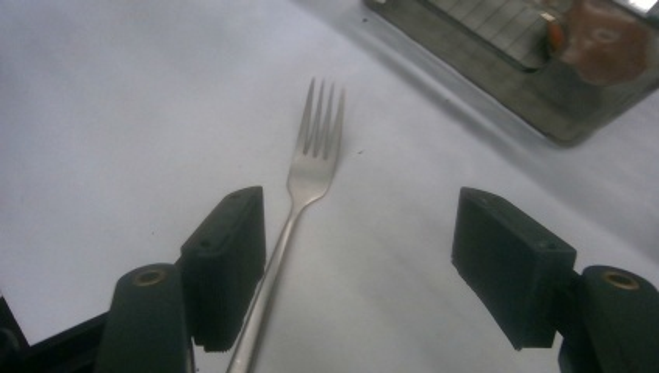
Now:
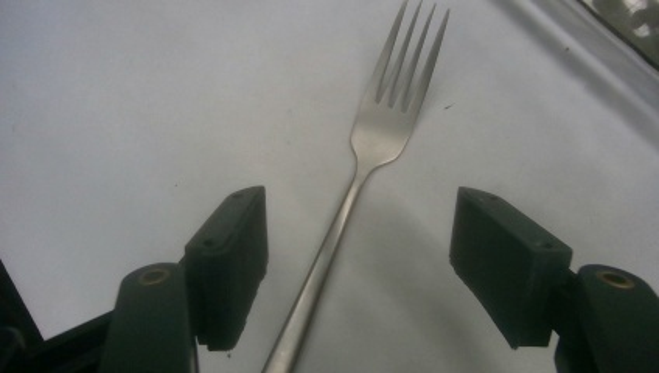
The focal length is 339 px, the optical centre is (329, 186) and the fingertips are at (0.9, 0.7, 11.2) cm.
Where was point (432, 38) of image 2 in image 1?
[336, 108]
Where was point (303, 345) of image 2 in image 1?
[256, 355]
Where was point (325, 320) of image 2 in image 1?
[274, 334]
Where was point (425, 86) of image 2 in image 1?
[338, 140]
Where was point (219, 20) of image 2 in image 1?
[184, 99]
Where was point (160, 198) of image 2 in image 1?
[140, 244]
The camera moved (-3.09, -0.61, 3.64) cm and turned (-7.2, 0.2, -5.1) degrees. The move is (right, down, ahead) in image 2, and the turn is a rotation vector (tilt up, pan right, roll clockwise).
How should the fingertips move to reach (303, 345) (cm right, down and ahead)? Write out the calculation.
Same point in image 1: (256, 355)
Lens distortion: small
Corrected for the turn = (256, 355) rotated by (7.2, -0.2, 5.1) degrees = (246, 298)
Shift in x = 246 - 303 = -57 px
Pixels from centre = 246 - 329 = -83 px
Depth = (focal length * move right - pixels from centre * move ahead) / shift = (339 * (-3.09) - (-83) * 3.64) / (-57) = (-1047.51 - (-302.12)) / (-57) = -745.39 / (-57) = 13.1 cm
Right of the camera = (x - centre x) * depth / focal length = (303 - 329) * 13.1 / 339 = -1.0 cm
Down from the camera = (y - centre y) * depth / focal length = (345 - 186) * 13.1 / 339 = 6.1 cm
From the fingertips = (right, down, depth) - fingertips = (-1.0, 6.1, 13.1) - (0.9, 0.7, 11.2) = (-1.9, 5.4, 1.9) cm
Between the fingers? no
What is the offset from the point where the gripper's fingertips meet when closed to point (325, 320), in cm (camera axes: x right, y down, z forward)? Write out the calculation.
Same point in image 1: (274, 334)
Lens distortion: small
Corrected for the turn = (274, 334) rotated by (7.2, -0.2, 5.1) degrees = (265, 281)
Shift in x = 265 - 325 = -60 px
Pixels from centre = 265 - 329 = -64 px
Depth = (focal length * move right - pixels from centre * move ahead) / shift = (339 * (-3.09) - (-64) * 3.64) / (-60) = (-1047.51 - (-232.96)) / (-60) = -814.55 / (-60) = 13.6 cm
Right of the camera = (x - centre x) * depth / focal length = (325 - 329) * 13.6 / 339 = -0.2 cm
Down from the camera = (y - centre y) * depth / focal length = (320 - 186) * 13.6 / 339 = 5.4 cm
From the fingertips = (right, down, depth) - fingertips = (-0.2, 5.4, 13.6) - (0.9, 0.7, 11.2) = (-1.1, 4.7, 2.4) cm
Between the fingers? no
